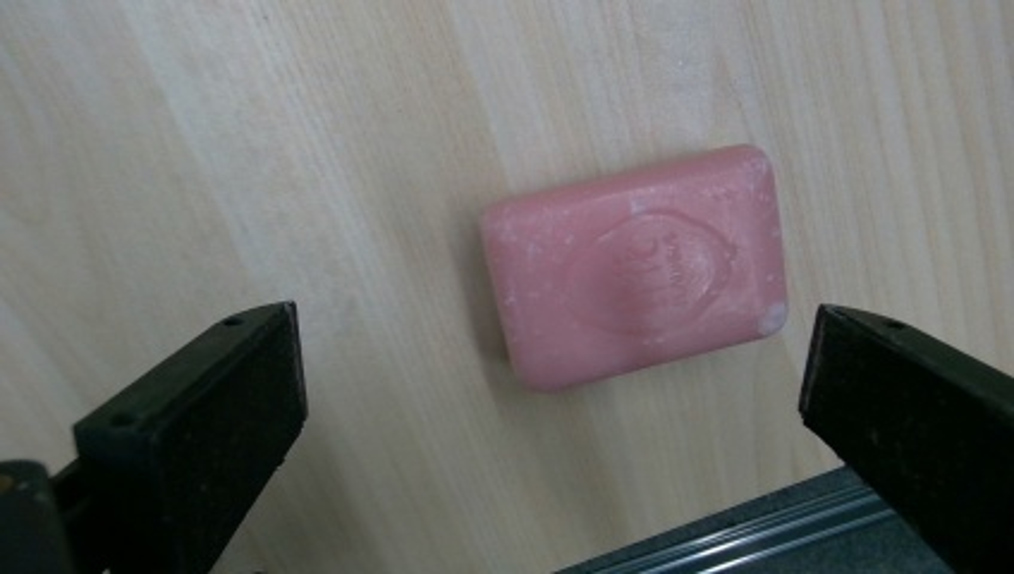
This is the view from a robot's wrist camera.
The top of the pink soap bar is 2.9 cm above the table.
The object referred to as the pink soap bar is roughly 7.3 cm long.
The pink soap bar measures 5.0 cm across.
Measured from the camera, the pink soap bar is 13.1 cm away.
